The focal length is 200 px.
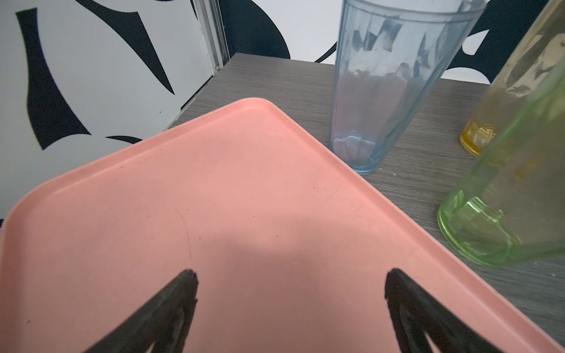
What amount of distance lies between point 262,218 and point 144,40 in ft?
0.967

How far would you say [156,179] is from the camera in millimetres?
207

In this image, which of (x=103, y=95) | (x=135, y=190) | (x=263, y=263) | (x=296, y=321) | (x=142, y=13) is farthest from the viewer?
(x=142, y=13)

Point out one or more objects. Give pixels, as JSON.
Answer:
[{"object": "blue-grey glass", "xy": [390, 92]}, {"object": "green glass", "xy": [504, 207]}]

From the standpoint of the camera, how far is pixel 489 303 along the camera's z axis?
0.144m

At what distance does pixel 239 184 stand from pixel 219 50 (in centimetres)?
34.3

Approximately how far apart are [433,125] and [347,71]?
0.190 m

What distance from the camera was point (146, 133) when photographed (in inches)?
12.08

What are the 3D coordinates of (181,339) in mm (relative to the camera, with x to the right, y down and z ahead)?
(-46, 68, 83)

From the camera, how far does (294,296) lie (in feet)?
0.476

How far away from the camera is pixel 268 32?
0.398 m

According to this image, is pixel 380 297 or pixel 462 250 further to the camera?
pixel 462 250

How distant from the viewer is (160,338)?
0.076 metres

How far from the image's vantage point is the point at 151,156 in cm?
22.7

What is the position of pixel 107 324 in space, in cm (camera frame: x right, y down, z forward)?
(-12.4, 9.9, 13.4)

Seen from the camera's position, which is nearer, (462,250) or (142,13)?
(462,250)

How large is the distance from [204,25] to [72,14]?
219mm

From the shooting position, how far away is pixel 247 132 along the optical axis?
0.253 m
